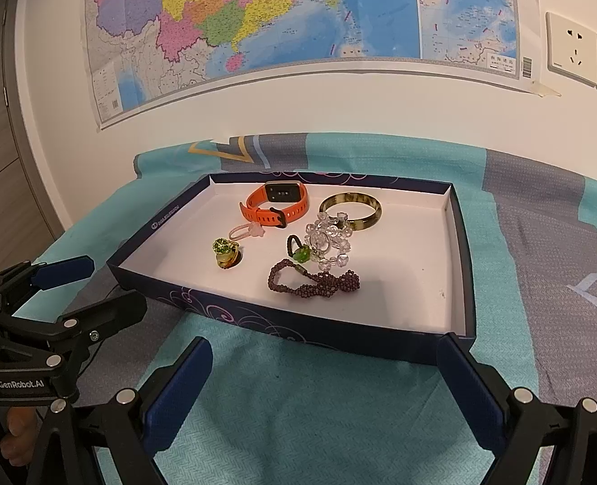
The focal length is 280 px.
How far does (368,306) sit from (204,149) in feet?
1.38

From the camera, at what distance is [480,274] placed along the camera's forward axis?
0.598 ft

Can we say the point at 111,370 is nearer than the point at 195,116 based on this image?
Yes

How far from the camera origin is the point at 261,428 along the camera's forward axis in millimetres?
123

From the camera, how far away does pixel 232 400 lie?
0.14m

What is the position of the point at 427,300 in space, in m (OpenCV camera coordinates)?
(0.089, 0.039, 0.173)

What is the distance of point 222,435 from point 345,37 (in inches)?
16.85

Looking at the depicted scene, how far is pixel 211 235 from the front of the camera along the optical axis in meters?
0.28

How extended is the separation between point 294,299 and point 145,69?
0.56 m

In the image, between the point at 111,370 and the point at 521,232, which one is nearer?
the point at 111,370

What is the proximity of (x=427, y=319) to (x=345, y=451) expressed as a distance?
98 millimetres

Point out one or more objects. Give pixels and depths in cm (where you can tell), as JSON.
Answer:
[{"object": "clear bead bracelet", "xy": [328, 240]}, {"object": "mottled bangle", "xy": [351, 212]}, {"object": "dark blue tray", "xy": [277, 317], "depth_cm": 15.4}, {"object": "dark purple bead bracelet", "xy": [315, 283]}, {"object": "orange watch", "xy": [274, 209]}, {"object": "green-stone hair tie", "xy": [300, 252]}]

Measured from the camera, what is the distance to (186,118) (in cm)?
46.8

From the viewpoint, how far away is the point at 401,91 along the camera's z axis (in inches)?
12.16

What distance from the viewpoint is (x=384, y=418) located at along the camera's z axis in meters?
0.12

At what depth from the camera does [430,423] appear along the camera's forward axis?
0.353ft

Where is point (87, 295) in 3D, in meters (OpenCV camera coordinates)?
(-0.233, 0.052, 0.234)

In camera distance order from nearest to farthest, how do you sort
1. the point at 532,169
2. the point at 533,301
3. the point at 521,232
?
the point at 533,301
the point at 521,232
the point at 532,169
